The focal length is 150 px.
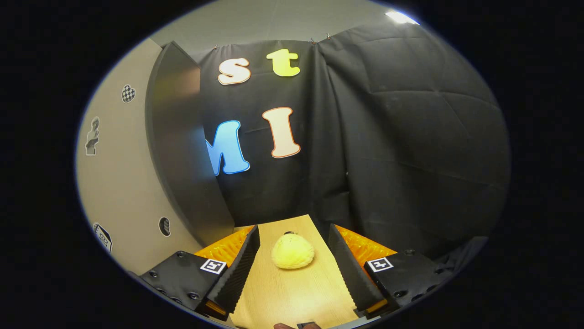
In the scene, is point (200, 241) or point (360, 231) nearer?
point (200, 241)

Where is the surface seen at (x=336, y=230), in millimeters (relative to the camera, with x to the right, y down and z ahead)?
(43, 71, 128)

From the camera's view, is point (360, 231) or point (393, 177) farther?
point (360, 231)

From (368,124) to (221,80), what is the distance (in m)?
0.787

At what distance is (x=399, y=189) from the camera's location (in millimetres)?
475

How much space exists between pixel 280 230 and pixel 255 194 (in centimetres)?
25.4

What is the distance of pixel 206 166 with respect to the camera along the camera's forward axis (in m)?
0.462

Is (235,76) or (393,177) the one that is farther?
(235,76)

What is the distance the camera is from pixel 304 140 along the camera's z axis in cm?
78.1

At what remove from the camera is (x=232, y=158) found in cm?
67.9

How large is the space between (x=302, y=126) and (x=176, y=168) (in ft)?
2.139

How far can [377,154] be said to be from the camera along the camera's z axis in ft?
1.777

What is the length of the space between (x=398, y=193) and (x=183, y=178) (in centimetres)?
74.3

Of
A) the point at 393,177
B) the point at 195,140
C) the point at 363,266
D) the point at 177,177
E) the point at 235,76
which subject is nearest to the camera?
the point at 363,266

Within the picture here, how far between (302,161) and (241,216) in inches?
19.53

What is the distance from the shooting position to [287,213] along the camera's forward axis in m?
0.836

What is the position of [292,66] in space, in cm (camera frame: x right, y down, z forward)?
(-0.4, -70.1, 68.7)

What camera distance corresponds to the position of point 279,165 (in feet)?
2.535

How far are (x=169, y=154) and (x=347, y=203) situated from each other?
2.688 ft

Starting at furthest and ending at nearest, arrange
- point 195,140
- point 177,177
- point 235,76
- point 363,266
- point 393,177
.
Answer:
point 235,76, point 393,177, point 195,140, point 177,177, point 363,266

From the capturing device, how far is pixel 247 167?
71.7 centimetres

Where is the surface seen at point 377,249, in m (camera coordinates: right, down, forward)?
(0.068, 0.075, 0.085)

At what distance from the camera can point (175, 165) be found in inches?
10.33
